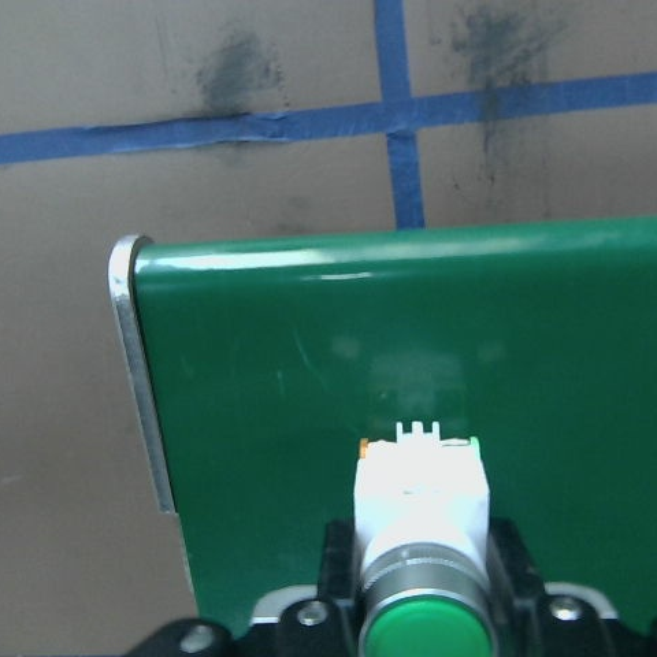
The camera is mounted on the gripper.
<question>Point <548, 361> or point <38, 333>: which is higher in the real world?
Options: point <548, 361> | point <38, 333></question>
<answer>point <548, 361></answer>
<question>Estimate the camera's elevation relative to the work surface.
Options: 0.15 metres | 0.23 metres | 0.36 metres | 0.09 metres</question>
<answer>0.23 metres</answer>
